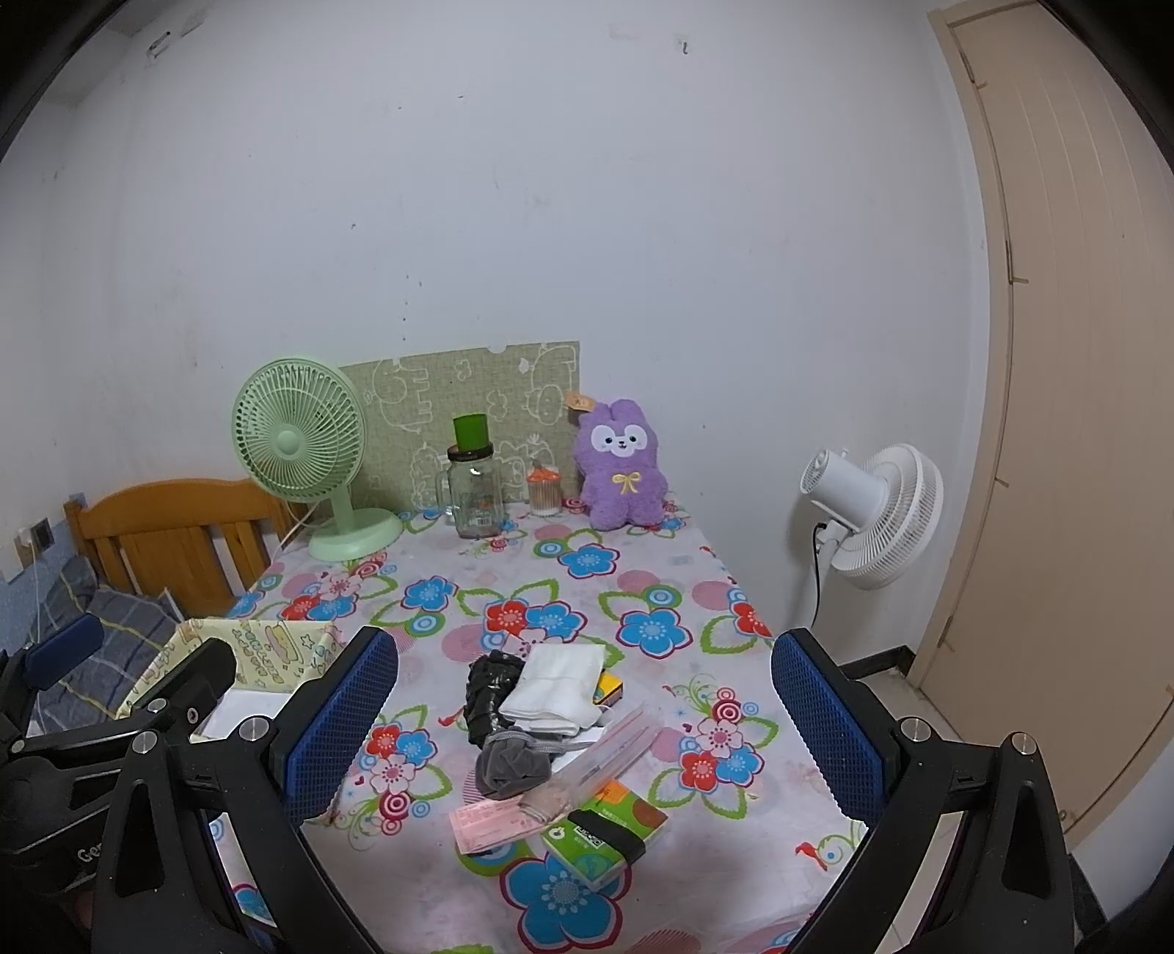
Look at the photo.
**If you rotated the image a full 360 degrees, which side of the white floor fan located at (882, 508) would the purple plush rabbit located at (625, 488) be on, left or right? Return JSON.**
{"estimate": "left"}

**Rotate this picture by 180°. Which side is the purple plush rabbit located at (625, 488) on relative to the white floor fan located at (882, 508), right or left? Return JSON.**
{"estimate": "right"}

